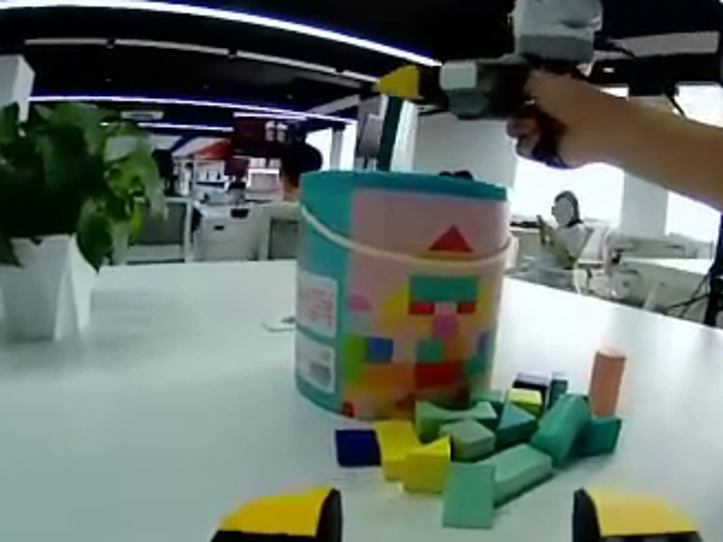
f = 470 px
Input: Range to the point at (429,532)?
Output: 23.3 cm
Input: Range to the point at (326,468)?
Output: 30.0 cm
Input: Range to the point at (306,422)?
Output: 36.6 cm
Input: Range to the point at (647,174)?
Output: 29.6 cm
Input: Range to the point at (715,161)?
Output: 25.3 cm
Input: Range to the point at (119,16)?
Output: 385.3 cm
